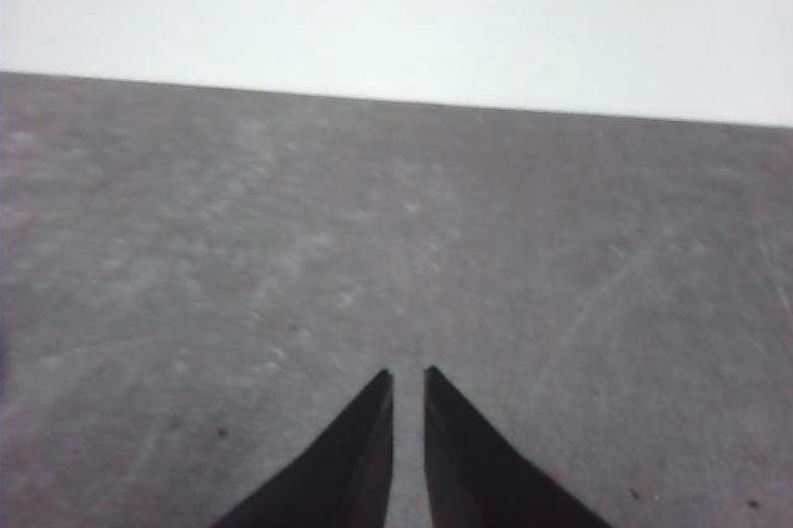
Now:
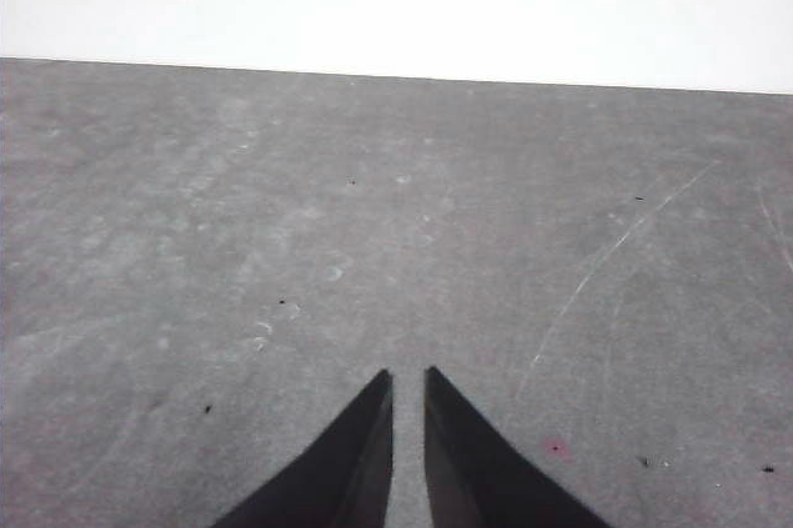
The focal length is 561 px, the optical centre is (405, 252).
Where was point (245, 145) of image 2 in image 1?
[261, 168]
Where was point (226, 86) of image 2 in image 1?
[243, 108]
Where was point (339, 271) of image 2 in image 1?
[348, 298]
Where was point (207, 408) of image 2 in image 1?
[222, 432]
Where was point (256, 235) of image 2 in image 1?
[270, 260]
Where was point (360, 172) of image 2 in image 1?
[370, 199]
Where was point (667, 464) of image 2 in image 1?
[657, 497]
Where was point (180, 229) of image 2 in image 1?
[198, 252]
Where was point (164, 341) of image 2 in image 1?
[181, 365]
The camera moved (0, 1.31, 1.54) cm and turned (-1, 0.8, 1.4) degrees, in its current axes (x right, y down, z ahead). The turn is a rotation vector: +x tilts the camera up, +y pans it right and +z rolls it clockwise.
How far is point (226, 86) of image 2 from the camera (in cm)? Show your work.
Same point in image 1: (243, 108)
Lens distortion: small
With the camera's turn undone = (243, 108) rotated by (1, -0.8, -1.4) degrees = (230, 101)
Shift in y = 101 - 86 = 15 px
Pixels from centre = 101 - 252 = -151 px
Depth = (focal length * move down - pixels from centre * move ahead) / shift = (561 * 1.31 - (-151) * 1.54) / 15 = (734.91 - (-232.54)) / 15 = 967.45 / 15 = 64.5 cm
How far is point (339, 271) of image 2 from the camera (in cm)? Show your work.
Same point in image 1: (348, 298)
Lens distortion: small
With the camera's turn undone = (348, 298) rotated by (1, -0.8, -1.4) degrees = (341, 290)
Shift in y = 290 - 271 = 19 px
Pixels from centre = 290 - 252 = 38 px
Depth = (focal length * move down - pixels from centre * move ahead) / shift = (561 * 1.31 - 38 * 1.54) / 19 = (734.91 - 58.52) / 19 = 676.39 / 19 = 35.6 cm
